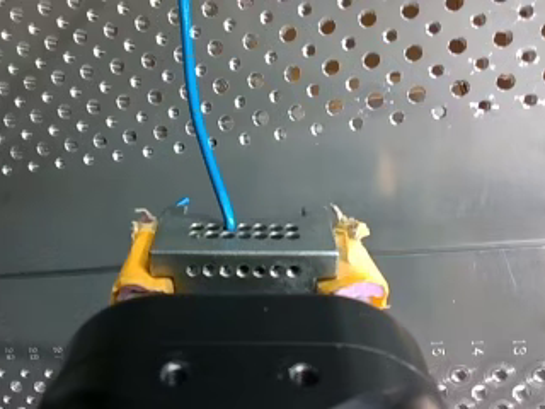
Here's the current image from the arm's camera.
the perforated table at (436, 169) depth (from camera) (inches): 11.3
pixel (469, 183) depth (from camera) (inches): 11.2
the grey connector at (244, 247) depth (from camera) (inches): 4.6
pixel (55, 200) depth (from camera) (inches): 13.6
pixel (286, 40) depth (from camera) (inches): 11.6
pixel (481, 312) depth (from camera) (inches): 11.5
